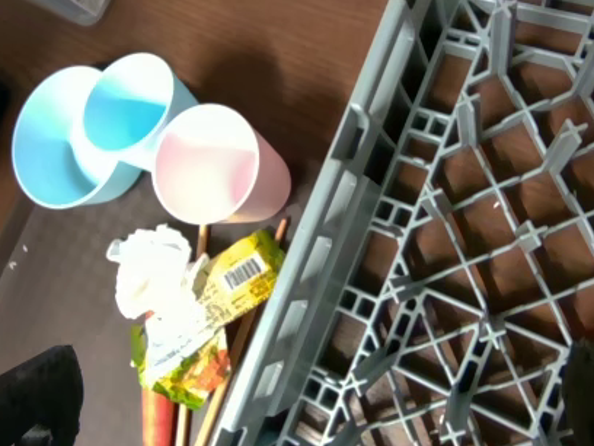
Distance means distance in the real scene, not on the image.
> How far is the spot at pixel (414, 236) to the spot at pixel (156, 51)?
distance from the spot at pixel (414, 236) to the spot at pixel (156, 51) is roughly 286 mm
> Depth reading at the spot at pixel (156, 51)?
The camera sees the spot at pixel (156, 51) at a depth of 431 mm.
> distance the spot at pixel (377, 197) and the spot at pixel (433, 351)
A string stretched from the spot at pixel (377, 197) to the spot at pixel (433, 351) would measure 110 mm.
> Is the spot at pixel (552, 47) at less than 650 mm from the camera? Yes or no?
Yes.
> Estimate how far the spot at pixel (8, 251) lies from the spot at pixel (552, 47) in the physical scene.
The straight-line distance between the spot at pixel (552, 47) and the spot at pixel (8, 251) is 497 mm.
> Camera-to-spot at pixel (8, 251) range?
The spot at pixel (8, 251) sits 466 mm from the camera.
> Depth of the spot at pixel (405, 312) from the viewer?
The camera's distance to the spot at pixel (405, 312) comes out to 314 mm.
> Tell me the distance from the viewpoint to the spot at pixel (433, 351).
The depth of the spot at pixel (433, 351) is 311 mm.
